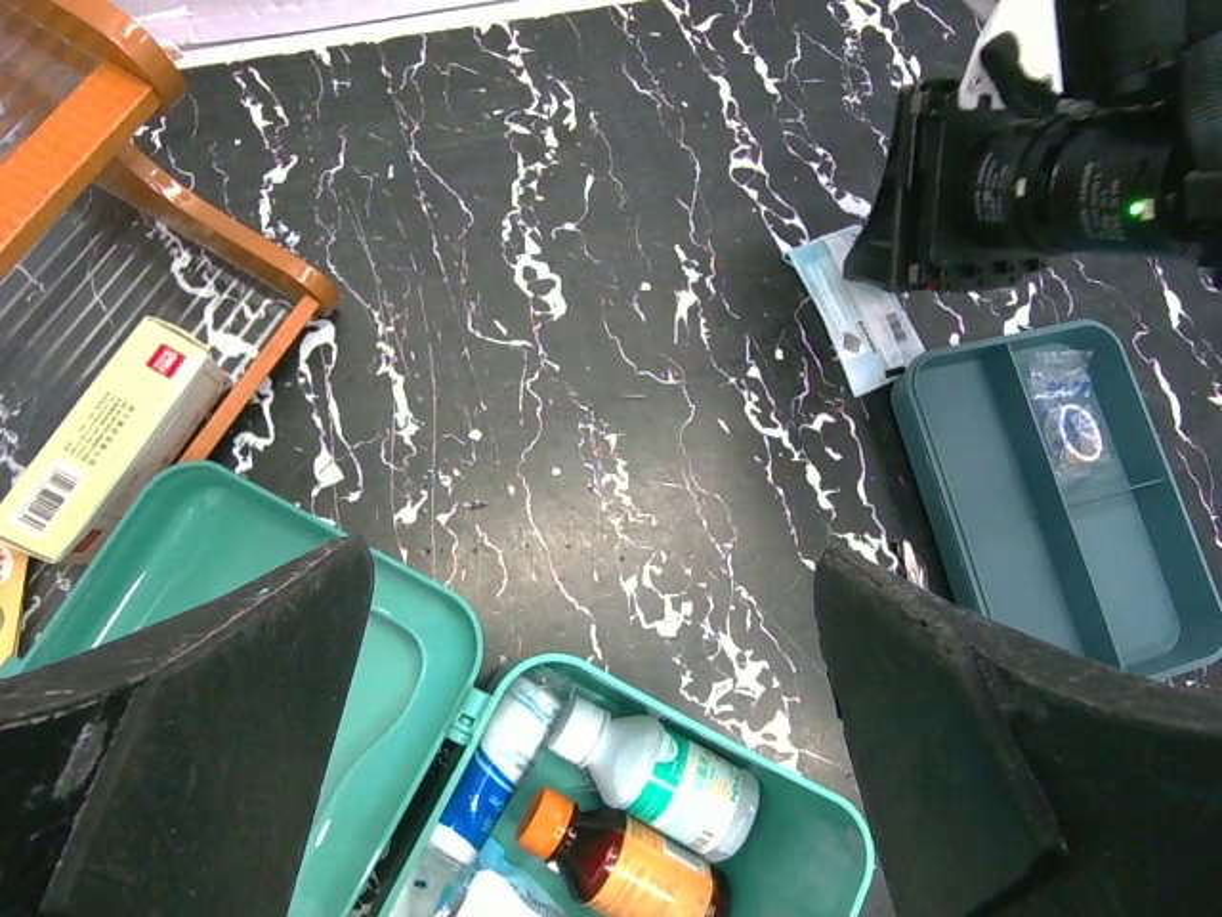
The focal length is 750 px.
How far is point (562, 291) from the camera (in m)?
0.44
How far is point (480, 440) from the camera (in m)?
0.41
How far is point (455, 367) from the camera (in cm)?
41.7
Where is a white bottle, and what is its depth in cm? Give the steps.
Pixel: (652, 772)
Edges: (558, 721), (750, 827)
Size in the image = sqrt((750 - 558)**2 + (827 - 721)**2) = 219 px
True size ~ 10.3 cm
Depth = focal length * true size / size in the image = 750 * 10.3 / 219 = 35.3 cm
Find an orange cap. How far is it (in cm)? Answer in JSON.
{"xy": [545, 822], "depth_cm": 33.9}
